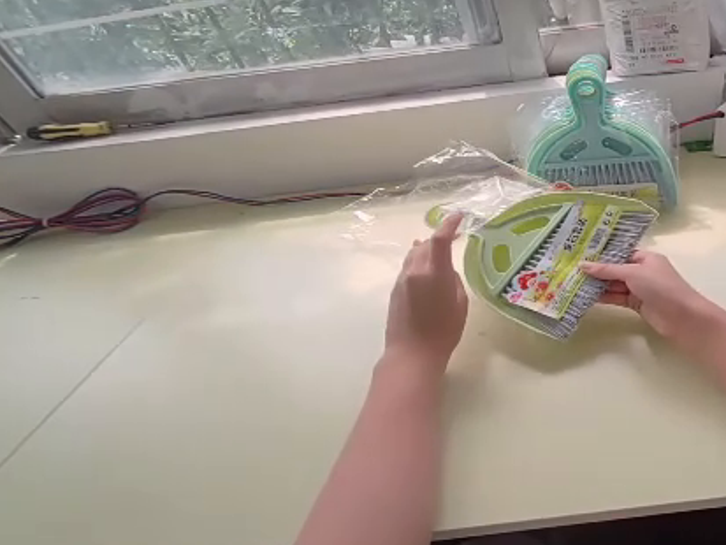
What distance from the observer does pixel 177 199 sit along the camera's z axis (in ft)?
3.05

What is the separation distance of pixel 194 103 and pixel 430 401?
711 millimetres

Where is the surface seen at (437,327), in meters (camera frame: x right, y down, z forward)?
(0.055, 0.053, 0.422)

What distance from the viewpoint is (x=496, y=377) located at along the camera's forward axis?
1.403 feet

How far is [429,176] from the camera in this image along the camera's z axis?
0.56 m

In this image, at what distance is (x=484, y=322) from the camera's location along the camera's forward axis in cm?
48.7

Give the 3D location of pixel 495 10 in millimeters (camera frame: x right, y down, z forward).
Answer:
(159, -451, 677)

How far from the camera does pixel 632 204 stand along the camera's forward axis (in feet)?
1.40

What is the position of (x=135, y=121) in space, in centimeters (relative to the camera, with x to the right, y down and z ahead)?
(-30.3, -28.8, 92.7)

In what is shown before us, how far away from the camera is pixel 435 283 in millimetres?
424

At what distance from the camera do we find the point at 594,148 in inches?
21.53

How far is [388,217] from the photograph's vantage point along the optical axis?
0.56 meters

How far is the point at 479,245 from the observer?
493 millimetres
